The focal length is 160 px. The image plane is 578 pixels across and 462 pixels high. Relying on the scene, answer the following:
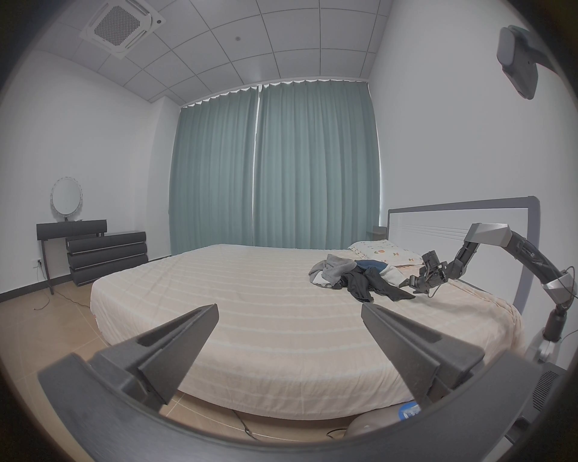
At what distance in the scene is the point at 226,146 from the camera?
2087 mm

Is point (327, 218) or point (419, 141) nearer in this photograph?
point (419, 141)

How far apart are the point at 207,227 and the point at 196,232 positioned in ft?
0.827

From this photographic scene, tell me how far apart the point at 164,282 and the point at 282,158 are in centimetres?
190.3

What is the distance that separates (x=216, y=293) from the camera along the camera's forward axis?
626 mm

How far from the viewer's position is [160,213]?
216.4 centimetres

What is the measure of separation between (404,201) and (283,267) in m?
1.265

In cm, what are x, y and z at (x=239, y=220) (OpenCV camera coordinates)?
(-68.6, -15.0, 213.9)

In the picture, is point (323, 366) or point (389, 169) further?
point (389, 169)

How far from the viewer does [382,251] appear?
1.062 metres

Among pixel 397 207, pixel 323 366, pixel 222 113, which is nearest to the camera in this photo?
pixel 323 366

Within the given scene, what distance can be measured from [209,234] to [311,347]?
2290 mm

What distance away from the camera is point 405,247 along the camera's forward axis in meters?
1.193

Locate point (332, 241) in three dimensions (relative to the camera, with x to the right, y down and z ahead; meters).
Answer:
(0.569, 0.135, 1.979)

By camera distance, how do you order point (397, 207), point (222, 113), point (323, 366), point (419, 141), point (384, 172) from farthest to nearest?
point (222, 113), point (384, 172), point (397, 207), point (419, 141), point (323, 366)

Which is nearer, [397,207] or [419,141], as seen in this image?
[419,141]

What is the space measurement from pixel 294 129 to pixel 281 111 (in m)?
0.373

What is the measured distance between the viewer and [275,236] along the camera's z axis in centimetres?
208.6

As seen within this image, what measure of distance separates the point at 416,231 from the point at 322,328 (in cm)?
113.8

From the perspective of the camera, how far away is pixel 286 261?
1194 millimetres

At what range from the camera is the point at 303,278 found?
0.834m

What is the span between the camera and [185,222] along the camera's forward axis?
2292 mm

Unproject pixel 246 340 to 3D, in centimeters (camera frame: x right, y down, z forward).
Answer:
(-11.8, 30.5, 37.3)
